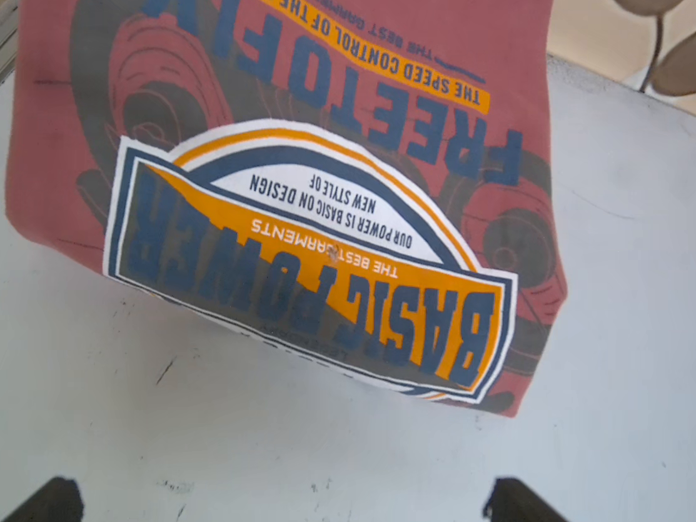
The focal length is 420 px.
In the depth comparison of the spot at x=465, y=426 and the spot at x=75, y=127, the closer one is the spot at x=75, y=127.
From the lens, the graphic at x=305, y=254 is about 17.0 cm away.
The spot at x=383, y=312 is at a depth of 18.8 cm.
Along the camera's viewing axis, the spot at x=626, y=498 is 24.2 cm out.
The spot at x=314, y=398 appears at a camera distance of 21.0 cm.
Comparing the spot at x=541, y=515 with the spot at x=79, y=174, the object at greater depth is the spot at x=79, y=174.
